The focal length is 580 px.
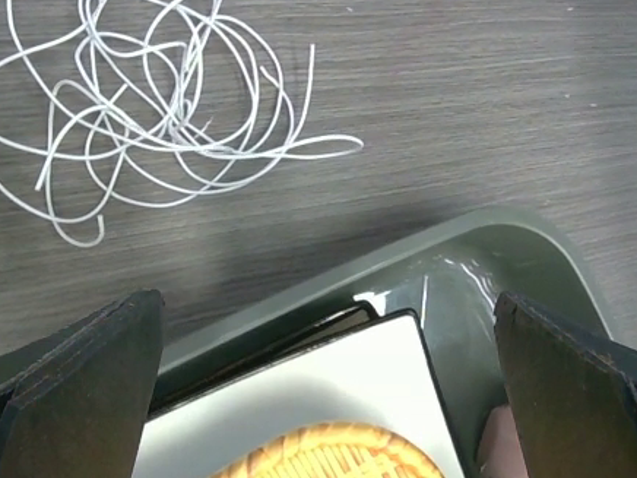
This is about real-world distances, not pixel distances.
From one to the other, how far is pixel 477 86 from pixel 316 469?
0.770ft

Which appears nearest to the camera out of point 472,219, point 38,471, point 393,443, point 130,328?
point 38,471

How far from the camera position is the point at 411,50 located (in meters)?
0.329

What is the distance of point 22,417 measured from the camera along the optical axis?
8.4 centimetres

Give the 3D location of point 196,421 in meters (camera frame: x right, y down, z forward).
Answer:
(-0.054, 0.081, 0.256)

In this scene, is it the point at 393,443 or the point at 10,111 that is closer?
the point at 393,443

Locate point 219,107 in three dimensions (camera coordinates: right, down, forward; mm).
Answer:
(-50, -67, 296)

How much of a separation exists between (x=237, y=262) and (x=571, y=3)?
273 mm

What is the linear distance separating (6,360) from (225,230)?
0.651 ft

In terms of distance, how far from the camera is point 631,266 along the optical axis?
1.221ft

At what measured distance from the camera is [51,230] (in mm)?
272

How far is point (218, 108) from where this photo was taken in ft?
0.971

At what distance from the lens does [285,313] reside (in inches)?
9.42

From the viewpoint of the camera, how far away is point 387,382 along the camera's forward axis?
276 millimetres

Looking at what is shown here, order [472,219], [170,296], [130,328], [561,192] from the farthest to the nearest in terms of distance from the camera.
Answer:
1. [561,192]
2. [170,296]
3. [472,219]
4. [130,328]

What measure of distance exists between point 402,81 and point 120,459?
0.262 m

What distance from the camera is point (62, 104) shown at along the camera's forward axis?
0.898 ft

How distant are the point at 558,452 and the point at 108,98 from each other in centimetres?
25.2

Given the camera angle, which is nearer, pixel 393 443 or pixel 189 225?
pixel 393 443

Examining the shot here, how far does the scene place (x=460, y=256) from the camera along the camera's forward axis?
322mm

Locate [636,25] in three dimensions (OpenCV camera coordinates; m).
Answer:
(0.217, -0.146, 0.380)

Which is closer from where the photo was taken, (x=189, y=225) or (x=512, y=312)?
(x=512, y=312)

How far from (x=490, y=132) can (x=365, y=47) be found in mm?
91
